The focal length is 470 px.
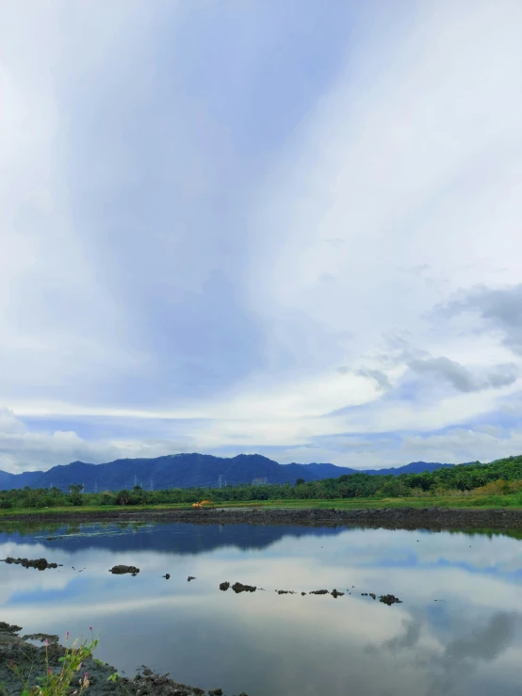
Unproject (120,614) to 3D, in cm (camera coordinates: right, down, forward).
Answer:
(-604, 1144, 2031)

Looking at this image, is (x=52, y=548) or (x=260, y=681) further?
(x=52, y=548)

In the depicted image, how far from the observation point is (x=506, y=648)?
14898 mm

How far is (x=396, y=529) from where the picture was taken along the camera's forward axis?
4388cm

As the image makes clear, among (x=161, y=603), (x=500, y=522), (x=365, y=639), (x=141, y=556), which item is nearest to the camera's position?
(x=365, y=639)

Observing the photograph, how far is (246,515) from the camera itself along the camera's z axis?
200ft

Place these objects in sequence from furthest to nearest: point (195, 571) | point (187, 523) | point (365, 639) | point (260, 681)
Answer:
1. point (187, 523)
2. point (195, 571)
3. point (365, 639)
4. point (260, 681)

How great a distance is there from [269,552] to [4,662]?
927 inches

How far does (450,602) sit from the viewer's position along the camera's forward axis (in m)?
20.1

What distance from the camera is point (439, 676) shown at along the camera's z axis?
1309 centimetres

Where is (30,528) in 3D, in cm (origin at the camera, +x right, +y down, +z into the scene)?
(-2743, 2154, 5638)

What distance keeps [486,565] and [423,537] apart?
38.1ft

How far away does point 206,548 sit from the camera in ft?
122

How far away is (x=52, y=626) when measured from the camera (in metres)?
19.0

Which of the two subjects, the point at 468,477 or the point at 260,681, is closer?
the point at 260,681

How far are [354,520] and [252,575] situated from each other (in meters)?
28.5

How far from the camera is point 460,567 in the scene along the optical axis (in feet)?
87.1

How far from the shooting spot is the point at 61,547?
134 feet

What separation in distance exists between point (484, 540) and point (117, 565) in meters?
26.5

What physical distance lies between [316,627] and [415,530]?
28192 mm

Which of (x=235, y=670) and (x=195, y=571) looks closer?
(x=235, y=670)

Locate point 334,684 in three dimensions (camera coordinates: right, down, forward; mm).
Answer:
(2003, 9108, 12820)

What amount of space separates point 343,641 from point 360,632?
1053 millimetres
